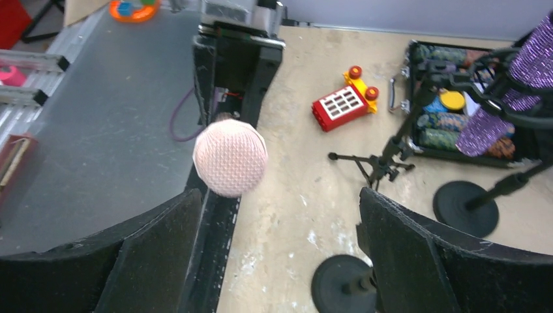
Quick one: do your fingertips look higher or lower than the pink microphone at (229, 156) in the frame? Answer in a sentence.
The fingertips are lower in the frame.

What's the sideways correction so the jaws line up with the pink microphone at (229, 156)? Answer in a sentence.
To line the gripper up with the pink microphone at (229, 156), it needs to move 3.0 cm left.

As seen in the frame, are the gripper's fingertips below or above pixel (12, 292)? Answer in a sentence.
The gripper's fingertips appear above pixel (12, 292) in the frame.

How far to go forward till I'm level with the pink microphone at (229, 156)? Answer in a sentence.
In the pointing direction, the distance still to close between the jaws and the pink microphone at (229, 156) is 3.6 cm.

